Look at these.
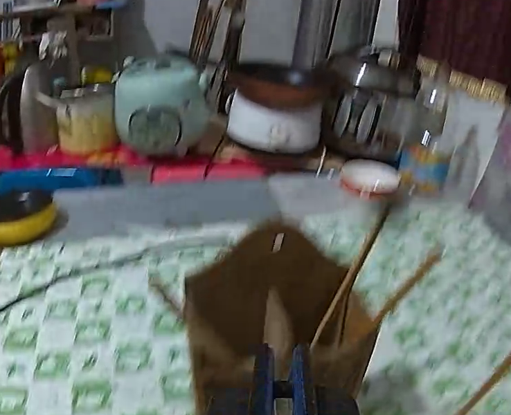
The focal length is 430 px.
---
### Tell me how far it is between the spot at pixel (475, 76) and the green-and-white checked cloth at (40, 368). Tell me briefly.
Around 99.5 cm.

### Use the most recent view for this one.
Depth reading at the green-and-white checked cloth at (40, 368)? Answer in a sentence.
The depth is 39.4 cm.

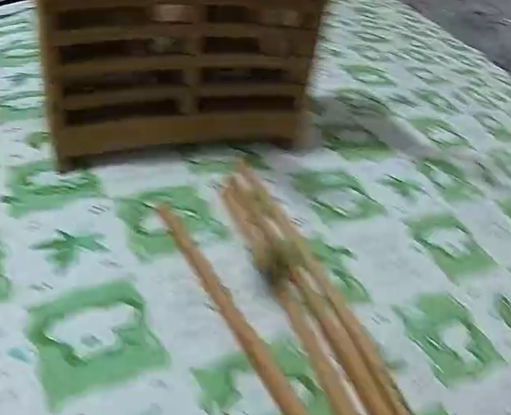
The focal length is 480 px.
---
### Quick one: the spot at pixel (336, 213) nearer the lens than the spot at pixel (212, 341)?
no

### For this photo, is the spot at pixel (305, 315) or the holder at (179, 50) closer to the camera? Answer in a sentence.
The spot at pixel (305, 315) is the nearer one.

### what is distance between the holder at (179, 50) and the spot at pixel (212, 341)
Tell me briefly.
roughly 13.7 cm

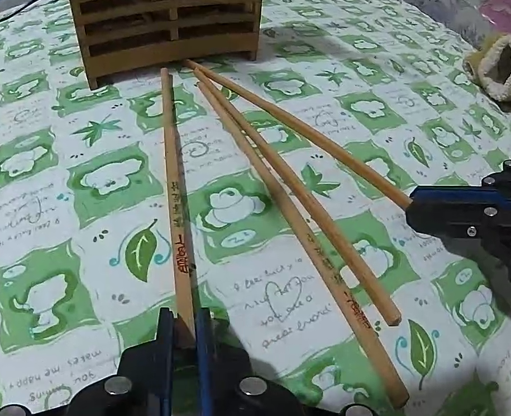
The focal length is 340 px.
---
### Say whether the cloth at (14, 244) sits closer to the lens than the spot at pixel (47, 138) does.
yes

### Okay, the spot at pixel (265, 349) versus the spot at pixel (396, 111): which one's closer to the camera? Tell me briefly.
The spot at pixel (265, 349), I think.

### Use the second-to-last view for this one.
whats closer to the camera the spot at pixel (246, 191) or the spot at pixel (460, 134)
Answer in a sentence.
It looks like the spot at pixel (246, 191) is nearer.

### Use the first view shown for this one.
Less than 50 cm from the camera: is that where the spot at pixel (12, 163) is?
no

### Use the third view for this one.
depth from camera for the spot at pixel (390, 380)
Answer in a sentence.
It's about 11.6 cm away.

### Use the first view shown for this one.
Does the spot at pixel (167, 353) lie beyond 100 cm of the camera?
no

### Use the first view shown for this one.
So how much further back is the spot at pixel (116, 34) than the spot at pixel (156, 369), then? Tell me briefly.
by 161.6 cm

